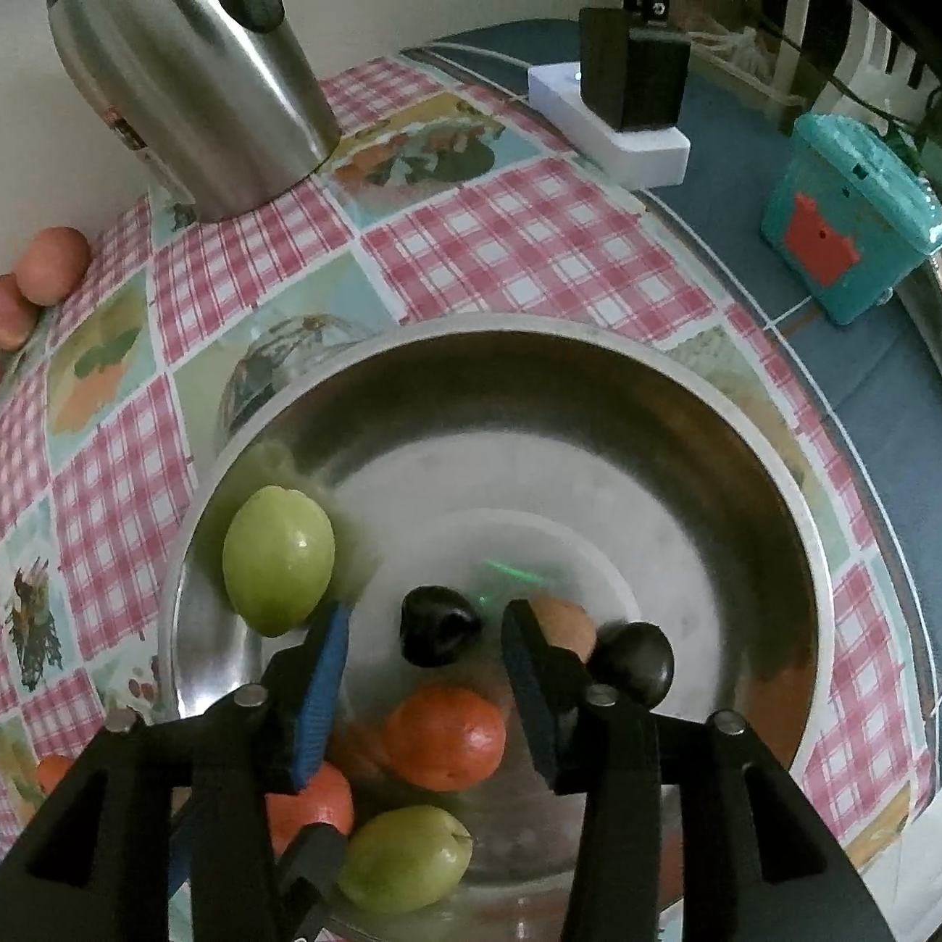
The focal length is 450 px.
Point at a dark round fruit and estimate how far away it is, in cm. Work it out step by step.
Location: (441, 622)
Opposite edges: (400, 626), (482, 626)
Size in the image = 482 - 400 = 82 px
Physical size: about 2.6 cm
Distance from the camera = focal length * physical size / size in the image = 450 * 2.6 / 82 = 14.3 cm
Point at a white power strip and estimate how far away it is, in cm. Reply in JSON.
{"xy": [638, 158], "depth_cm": 15.3}
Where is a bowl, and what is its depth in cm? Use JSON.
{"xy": [497, 459], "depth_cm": 15.8}
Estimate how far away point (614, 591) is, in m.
0.14
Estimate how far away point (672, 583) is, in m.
0.14
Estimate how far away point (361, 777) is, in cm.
14.7
